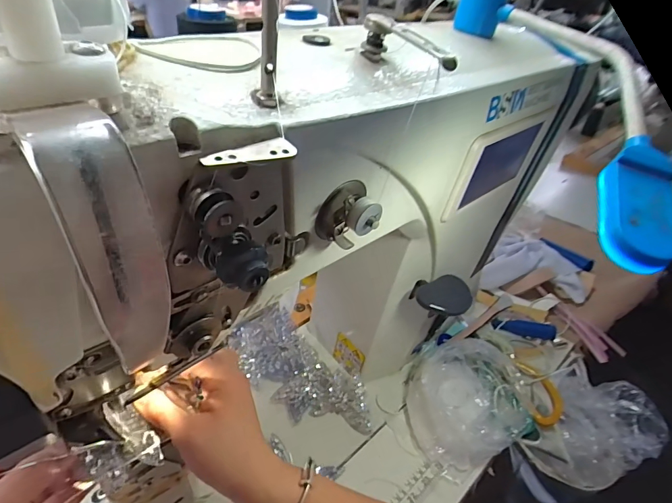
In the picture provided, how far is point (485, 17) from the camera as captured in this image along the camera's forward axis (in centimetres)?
32.0

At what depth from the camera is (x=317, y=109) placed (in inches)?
7.64

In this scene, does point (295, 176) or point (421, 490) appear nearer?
point (295, 176)

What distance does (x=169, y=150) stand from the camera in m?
0.151

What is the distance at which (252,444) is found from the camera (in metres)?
0.296

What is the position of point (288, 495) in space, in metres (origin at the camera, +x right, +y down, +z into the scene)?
(-0.034, 0.173, 0.292)

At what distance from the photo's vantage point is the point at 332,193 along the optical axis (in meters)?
0.223

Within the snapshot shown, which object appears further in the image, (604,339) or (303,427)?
(604,339)

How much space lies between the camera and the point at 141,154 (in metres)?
0.145

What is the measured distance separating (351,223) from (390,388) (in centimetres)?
37.0

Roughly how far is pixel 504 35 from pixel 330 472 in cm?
47.0

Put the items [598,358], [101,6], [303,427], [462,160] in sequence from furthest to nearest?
[598,358], [303,427], [462,160], [101,6]

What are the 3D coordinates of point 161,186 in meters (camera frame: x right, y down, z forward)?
(-0.067, -0.025, 0.155)

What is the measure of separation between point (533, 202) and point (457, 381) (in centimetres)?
59.9

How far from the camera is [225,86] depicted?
0.183 meters

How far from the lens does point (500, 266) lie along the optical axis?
73.0 cm

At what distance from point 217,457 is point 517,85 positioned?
337 mm

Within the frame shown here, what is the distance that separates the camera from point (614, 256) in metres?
0.168

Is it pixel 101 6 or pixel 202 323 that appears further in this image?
pixel 202 323

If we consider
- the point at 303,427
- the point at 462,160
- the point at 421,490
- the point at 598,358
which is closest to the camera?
the point at 462,160

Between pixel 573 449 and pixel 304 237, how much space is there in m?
0.516

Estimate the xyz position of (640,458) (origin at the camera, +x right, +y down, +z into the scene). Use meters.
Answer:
(0.380, 0.257, 0.505)

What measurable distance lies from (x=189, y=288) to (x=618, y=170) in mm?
202
